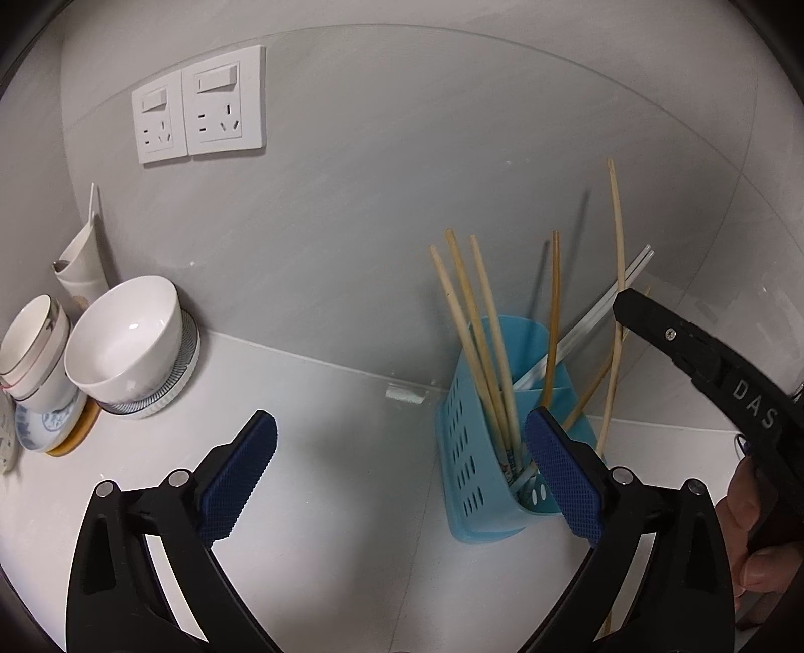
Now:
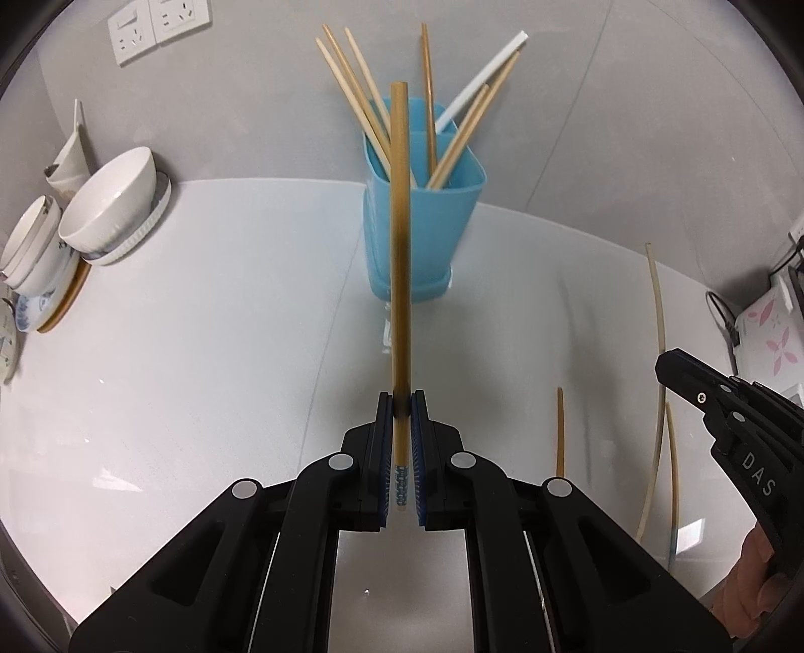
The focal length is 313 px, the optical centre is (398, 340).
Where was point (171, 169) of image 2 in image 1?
[199, 313]
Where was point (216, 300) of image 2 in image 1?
[269, 524]
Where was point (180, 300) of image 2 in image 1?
hidden
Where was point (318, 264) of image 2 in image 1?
[391, 497]
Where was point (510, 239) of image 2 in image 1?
hidden
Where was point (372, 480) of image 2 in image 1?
on the gripper
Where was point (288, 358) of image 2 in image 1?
[364, 604]
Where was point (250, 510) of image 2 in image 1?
on the gripper
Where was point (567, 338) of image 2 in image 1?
hidden
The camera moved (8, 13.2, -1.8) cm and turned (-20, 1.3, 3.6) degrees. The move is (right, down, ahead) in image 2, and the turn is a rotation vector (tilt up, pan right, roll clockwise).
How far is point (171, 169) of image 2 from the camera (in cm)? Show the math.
In image 1: (199, 313)
Lens distortion: too large to triangulate
Estimated depth ≈ 34.1 cm
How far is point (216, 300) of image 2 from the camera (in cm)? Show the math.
In image 1: (269, 524)
Lens distortion: too large to triangulate
Estimated depth ≈ 29.8 cm
